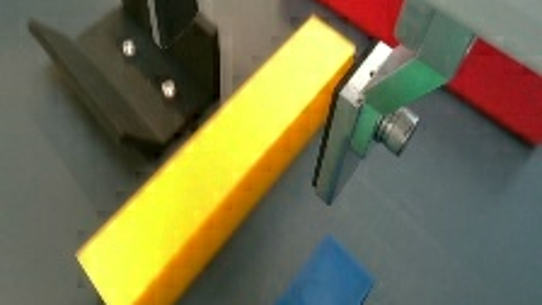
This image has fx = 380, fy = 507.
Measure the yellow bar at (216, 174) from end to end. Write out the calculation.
True span: about 19.9 cm
Edges: (106, 301), (341, 33)
Span in the image = sqrt((341 - 106)^2 + (301 - 33)^2) = 356 px
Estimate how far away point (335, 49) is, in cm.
25.7
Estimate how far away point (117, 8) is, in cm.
33.1
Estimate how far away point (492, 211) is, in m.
0.241
